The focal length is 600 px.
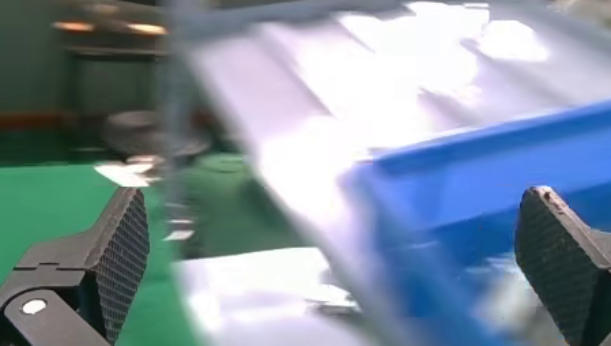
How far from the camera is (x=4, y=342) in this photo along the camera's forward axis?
0.324 feet

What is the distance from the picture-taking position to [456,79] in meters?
0.592

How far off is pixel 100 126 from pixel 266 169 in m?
2.021

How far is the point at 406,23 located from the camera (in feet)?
2.291

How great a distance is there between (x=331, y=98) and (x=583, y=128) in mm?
215

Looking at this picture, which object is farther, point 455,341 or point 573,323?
point 455,341

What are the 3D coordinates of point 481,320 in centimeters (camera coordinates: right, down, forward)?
(8.2, 6.9, 27.8)

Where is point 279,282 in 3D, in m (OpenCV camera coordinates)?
(-0.036, 0.149, 0.809)

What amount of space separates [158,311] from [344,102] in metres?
0.298

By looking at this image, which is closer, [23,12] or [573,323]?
[573,323]

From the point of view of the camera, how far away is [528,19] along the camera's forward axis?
2.397ft

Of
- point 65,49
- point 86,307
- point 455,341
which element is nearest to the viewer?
point 86,307

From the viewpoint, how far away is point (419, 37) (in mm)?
671

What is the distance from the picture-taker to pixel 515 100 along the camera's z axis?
569mm

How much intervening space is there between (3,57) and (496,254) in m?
2.208

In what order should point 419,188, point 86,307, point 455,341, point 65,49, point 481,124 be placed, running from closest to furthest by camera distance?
point 86,307 < point 455,341 < point 419,188 < point 481,124 < point 65,49

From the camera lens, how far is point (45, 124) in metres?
2.389

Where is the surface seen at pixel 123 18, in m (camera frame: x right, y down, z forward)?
(-0.639, -0.541, 2.067)

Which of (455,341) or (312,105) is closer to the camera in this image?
(455,341)

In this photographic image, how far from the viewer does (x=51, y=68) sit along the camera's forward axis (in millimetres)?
2232

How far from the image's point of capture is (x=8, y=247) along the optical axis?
0.669m
